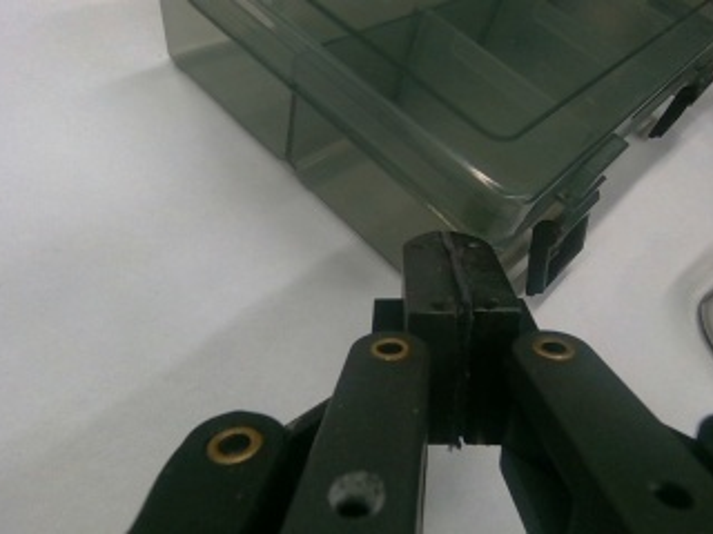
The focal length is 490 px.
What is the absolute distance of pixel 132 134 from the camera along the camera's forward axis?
0.148 m

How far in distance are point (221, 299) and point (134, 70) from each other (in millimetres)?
92

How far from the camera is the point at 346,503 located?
0.149 feet

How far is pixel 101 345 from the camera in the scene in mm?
112

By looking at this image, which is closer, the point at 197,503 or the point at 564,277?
the point at 197,503

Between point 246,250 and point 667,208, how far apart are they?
15.9 centimetres

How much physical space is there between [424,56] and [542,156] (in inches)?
2.20

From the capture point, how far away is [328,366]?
11.9 cm

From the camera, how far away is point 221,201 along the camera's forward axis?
5.54 inches

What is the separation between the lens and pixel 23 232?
124 millimetres

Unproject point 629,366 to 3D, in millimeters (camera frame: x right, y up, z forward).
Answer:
(80, -29, 135)

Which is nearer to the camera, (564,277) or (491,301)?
(491,301)

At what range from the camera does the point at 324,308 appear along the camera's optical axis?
0.417 feet

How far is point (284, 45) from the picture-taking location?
0.386ft

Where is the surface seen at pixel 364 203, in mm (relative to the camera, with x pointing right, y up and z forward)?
(2, 17, 132)

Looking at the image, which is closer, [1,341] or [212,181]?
[1,341]

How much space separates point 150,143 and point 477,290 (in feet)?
0.375
